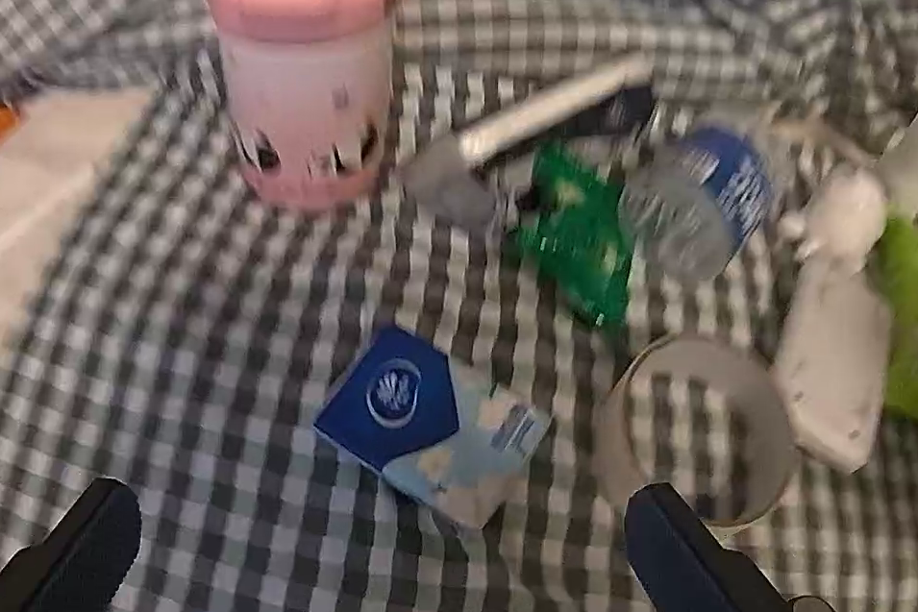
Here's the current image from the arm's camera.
Ignore everything else; how wide is the navy tissue pack @ column 416, row 416?
[A] 102 mm [B] 52 mm
[B]
Let me check the distance from the tape roll @ column 716, row 364 to the navy tissue pack @ column 416, row 416.
[A] 79 mm [B] 133 mm
[B]
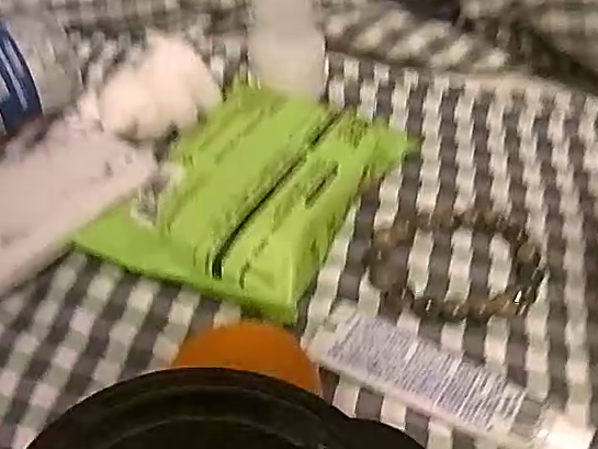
Ignore everything else; how wide is the green wipes pack @ column 250, row 199?
[A] 83 mm [B] 17 mm [C] 38 mm
[A]
